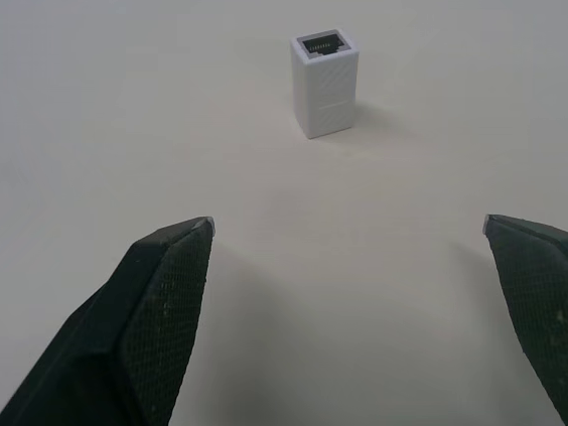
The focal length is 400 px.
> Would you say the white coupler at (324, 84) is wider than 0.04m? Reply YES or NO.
NO
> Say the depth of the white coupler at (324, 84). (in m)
Approximately 0.138m.
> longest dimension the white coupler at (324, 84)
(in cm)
My estimate is 3.9cm.
